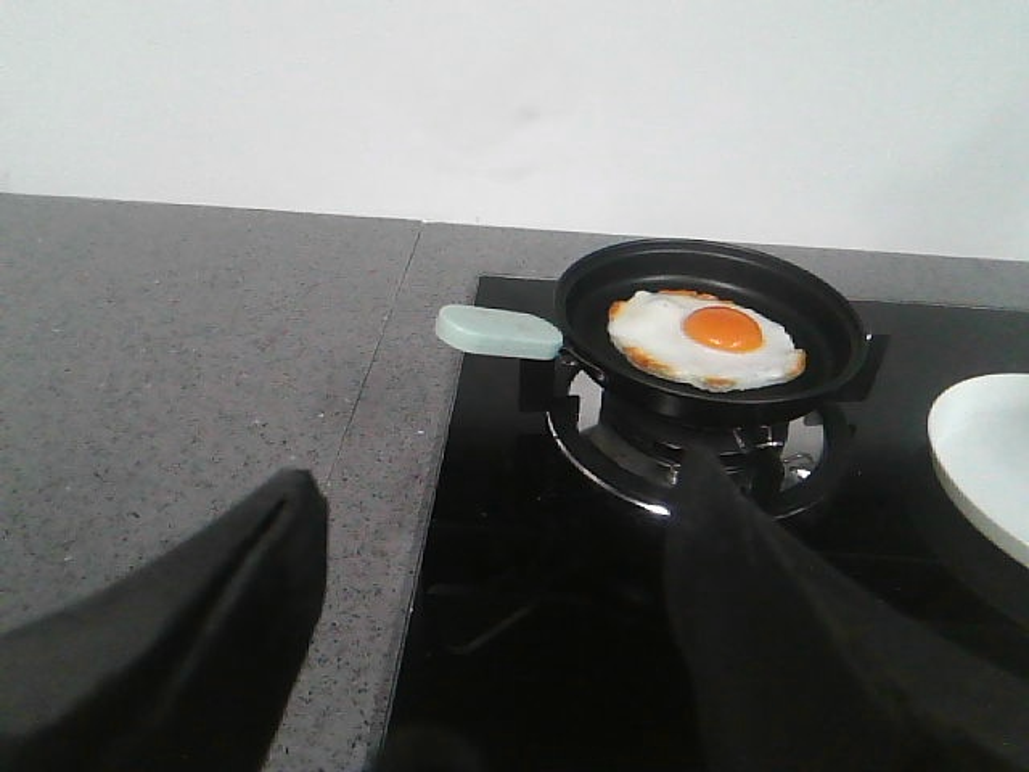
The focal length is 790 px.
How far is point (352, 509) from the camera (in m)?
0.420
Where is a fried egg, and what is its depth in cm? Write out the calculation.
Pixel: (684, 336)
Edges: (609, 314), (803, 369)
Span in pixels = √((803 − 609)² + (369 − 314)²) = 202 px
True span ≈ 10.7 cm
Distance = focal length × true span / span in pixels = 790 × 10.7 / 202 = 41.8 cm
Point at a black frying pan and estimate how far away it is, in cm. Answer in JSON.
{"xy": [762, 282], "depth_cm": 47.9}
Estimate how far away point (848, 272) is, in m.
0.664
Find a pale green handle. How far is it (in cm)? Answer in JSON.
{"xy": [470, 328], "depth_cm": 34.7}
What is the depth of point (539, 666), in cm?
34.2
